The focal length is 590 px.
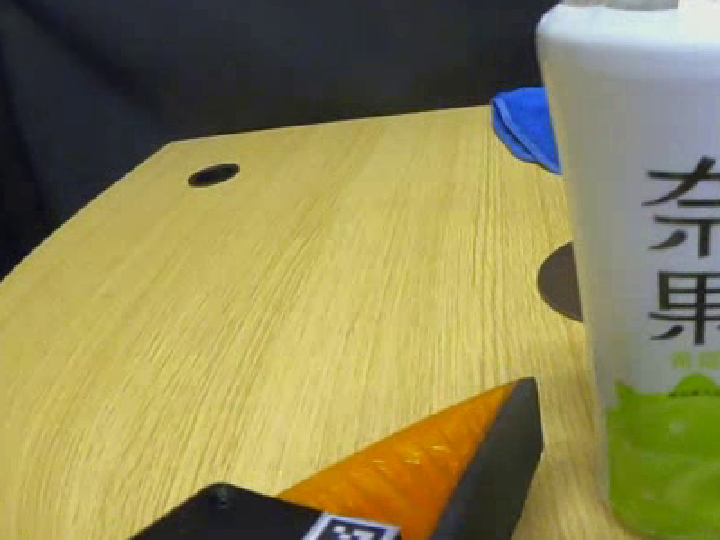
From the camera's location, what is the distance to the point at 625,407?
0.122 metres

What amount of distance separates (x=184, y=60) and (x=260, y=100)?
11.7 centimetres

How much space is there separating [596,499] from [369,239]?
25.6 centimetres

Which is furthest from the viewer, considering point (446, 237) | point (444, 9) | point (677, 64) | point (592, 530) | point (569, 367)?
point (444, 9)

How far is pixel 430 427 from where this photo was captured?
13.6cm

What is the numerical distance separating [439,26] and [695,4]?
54.8cm

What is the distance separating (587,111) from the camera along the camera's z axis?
8.4 centimetres

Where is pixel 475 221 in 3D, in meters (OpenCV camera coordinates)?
(0.079, -0.038, 0.387)

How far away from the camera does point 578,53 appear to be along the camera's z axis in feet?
0.259

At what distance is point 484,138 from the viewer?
52.2 centimetres

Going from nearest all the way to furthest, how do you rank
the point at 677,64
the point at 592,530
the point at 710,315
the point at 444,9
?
the point at 677,64 → the point at 710,315 → the point at 592,530 → the point at 444,9

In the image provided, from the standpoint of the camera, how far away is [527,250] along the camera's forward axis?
1.117ft

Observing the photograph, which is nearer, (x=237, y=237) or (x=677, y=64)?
(x=677, y=64)

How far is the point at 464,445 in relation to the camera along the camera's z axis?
0.127 metres

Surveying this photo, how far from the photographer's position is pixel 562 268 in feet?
1.026

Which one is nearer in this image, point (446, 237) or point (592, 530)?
point (592, 530)

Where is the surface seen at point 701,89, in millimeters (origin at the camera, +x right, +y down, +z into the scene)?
(48, -29, 68)

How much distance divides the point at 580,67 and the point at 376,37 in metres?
0.558

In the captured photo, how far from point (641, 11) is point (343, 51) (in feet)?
1.897

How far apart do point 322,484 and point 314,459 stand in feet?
0.428

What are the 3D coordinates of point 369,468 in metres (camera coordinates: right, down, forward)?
(-0.003, 0.048, 0.121)

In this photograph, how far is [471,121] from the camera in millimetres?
568

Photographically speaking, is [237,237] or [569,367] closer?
[569,367]
